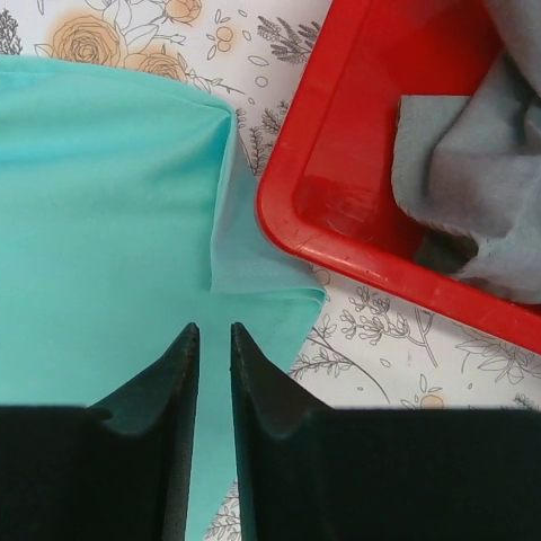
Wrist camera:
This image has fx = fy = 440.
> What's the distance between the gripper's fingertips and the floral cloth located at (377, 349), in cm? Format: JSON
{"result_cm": 13.1}
